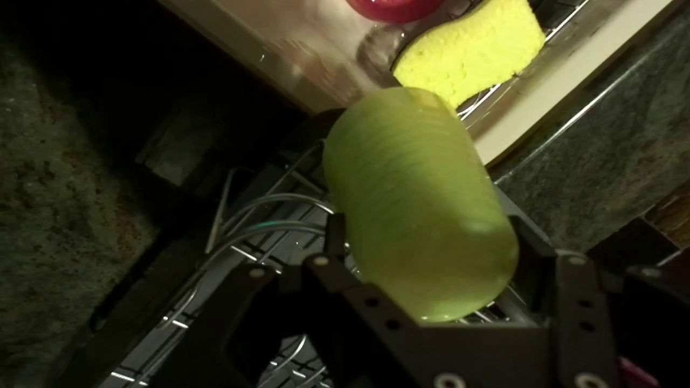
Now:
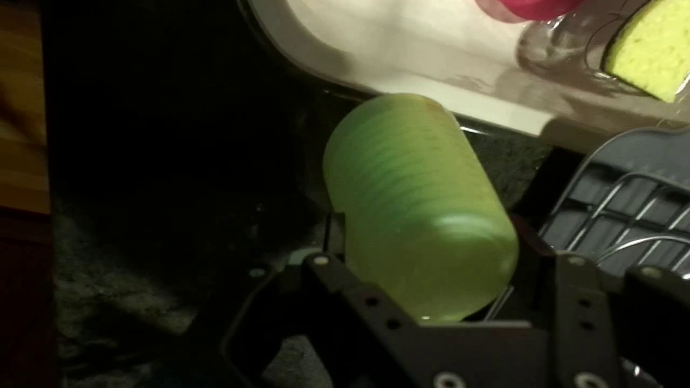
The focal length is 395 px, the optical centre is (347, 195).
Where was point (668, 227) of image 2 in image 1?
hidden
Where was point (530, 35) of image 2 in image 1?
[378, 36]
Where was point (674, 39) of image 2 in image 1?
[451, 67]
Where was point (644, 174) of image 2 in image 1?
hidden
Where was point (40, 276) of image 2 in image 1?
out of view
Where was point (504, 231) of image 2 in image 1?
moved
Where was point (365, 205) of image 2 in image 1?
moved
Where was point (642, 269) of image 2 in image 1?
on the gripper
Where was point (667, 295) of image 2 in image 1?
on the gripper
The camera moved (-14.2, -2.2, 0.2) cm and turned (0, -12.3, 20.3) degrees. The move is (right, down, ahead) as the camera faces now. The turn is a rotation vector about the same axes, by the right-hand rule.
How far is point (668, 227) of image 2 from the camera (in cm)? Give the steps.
Same point in image 1: hidden, so can't triangulate
Estimated depth ≈ 28.2 cm
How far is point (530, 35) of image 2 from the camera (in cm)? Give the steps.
Same point in image 1: (378, 36)
Lens distortion: small
Without the rotation = (378, 36) rotated by (0, 12.3, -20.3) degrees = (404, 16)
Shift in x = 404 - 530 = -126 px
Pixels from centre = 404 - 347 = 57 px
Depth = (focal length · move right - pixels from centre · move ahead) / shift = (395 · (-14.2) - 57 · 0.2) / (-126) = (-5609 - 11.4) / (-126) = -5620.4 / (-126) = 44.6 cm
